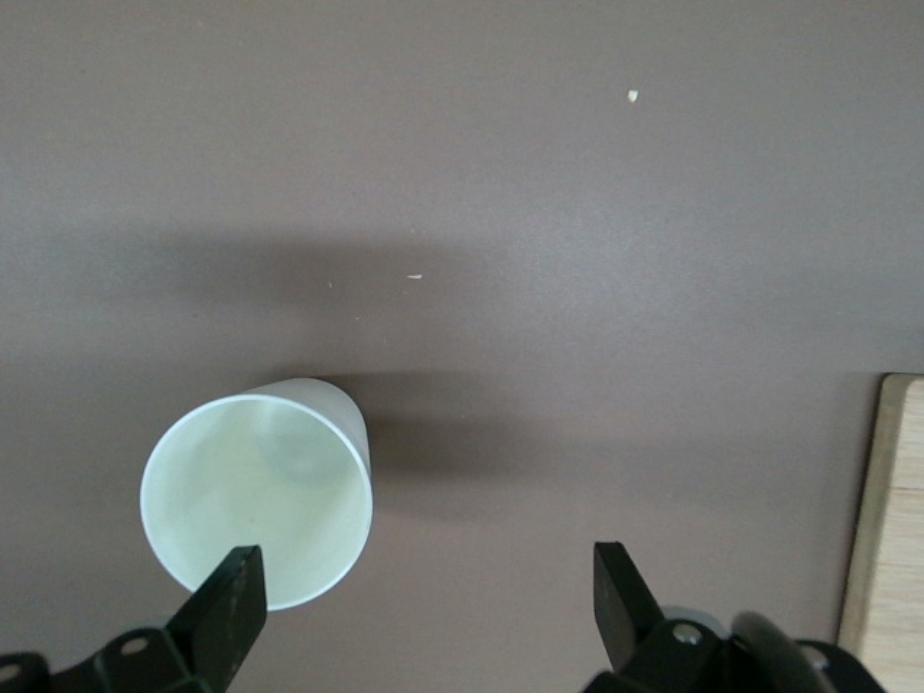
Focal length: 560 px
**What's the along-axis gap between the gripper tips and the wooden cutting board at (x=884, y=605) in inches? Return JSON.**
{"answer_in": 3.7}

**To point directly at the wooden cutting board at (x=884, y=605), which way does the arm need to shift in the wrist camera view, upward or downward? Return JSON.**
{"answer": "down"}

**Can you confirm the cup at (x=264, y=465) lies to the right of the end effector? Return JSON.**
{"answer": false}

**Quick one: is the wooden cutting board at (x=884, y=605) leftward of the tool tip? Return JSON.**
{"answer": false}

